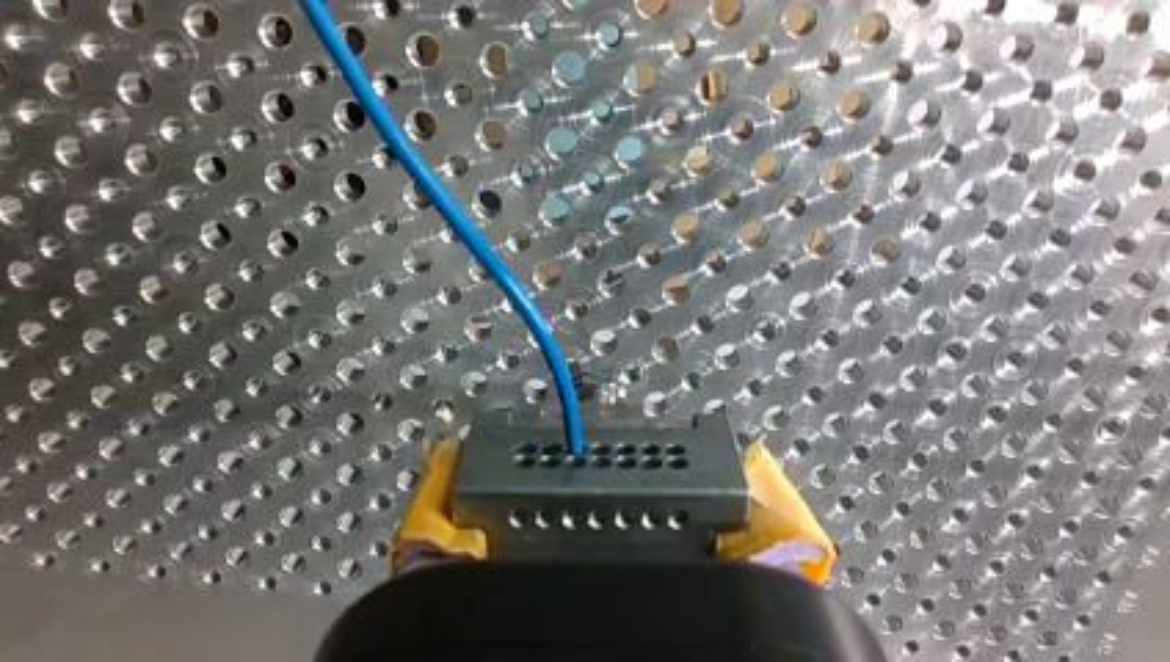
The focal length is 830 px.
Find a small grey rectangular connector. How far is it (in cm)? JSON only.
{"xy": [636, 500], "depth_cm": 12.5}
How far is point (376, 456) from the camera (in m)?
0.285
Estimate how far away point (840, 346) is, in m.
0.265
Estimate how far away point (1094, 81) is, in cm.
23.1
